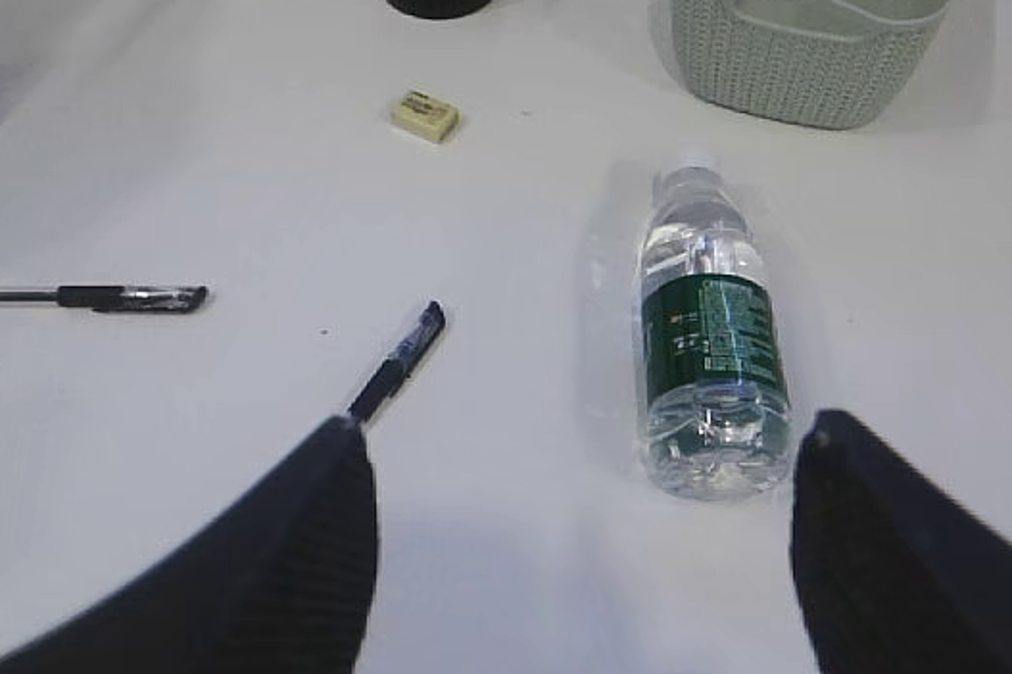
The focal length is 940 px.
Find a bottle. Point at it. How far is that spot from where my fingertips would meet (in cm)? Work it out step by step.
Where the fingertips would meet: pixel (579, 439), depth ≈ 12.1 cm
Bottle: pixel (715, 436), depth ≈ 37.4 cm
Forward = object depth - fingertip depth = 37.4 - 12.1 = 25.3 cm
Right of the fingertips ≈ 5.1 cm
Down from the fingertips ≈ 5.2 cm
Distance = sqrt(forward^2 + right^2 + down^2) = sqrt(25.3^2 + 5.1^2 + 5.2^2) = 26.3 cm
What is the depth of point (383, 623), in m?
0.38
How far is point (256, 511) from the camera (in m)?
0.09
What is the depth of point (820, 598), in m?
0.11
